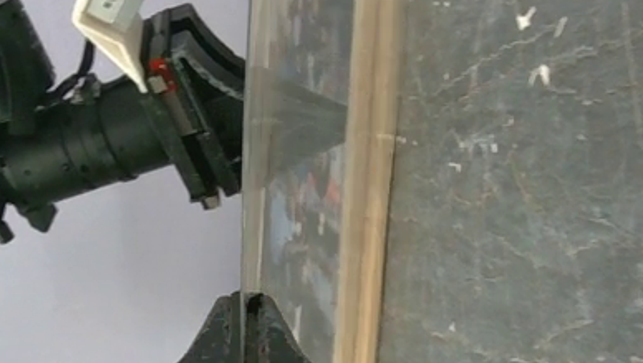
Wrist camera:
Where along the depth axis is the spot at pixel 511,115, counting from the camera? About 29 centimetres
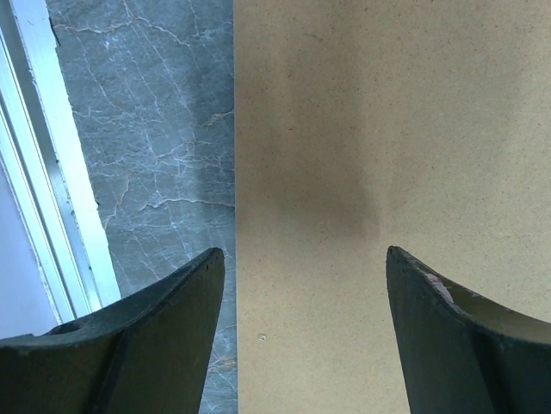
Where along the depth axis is the spot at pixel 518,266, counting from the camera? About 16 centimetres
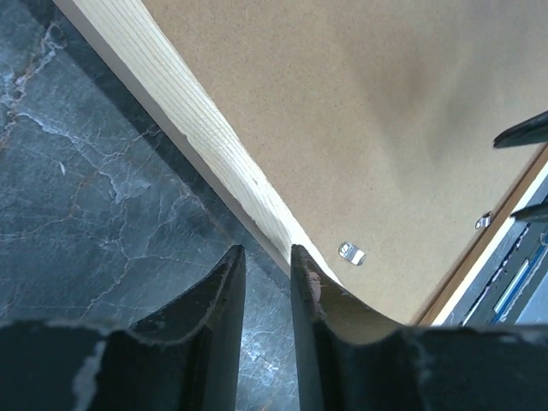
Where along the depth axis is the spot at pixel 245,212, counting from the camera? About 15 centimetres
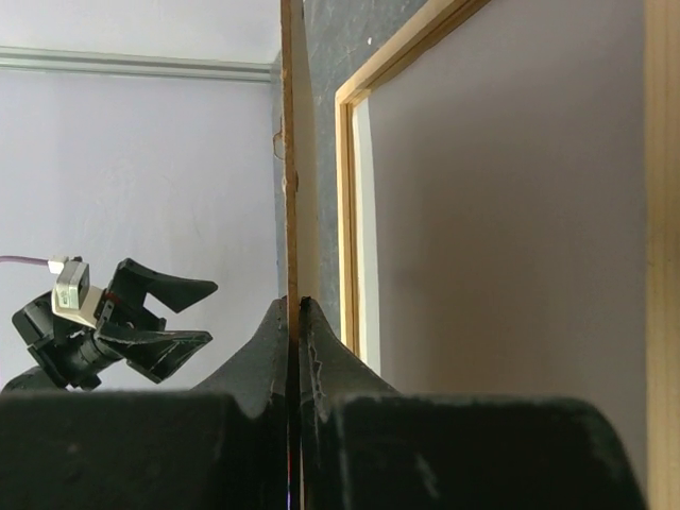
Where along the depth axis is the spot at pixel 600,287, counting from the camera? About 21 centimetres
